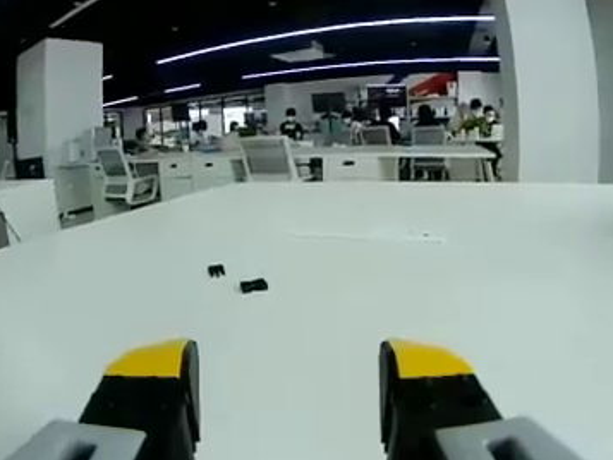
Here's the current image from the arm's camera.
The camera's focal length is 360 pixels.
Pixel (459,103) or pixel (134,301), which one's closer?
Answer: pixel (134,301)
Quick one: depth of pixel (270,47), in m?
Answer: 4.463m
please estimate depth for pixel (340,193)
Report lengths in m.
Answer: 0.972m
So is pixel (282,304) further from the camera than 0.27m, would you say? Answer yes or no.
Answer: yes
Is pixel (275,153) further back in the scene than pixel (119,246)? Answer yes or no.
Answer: yes
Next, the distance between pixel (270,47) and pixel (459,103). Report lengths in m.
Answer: 2.787m
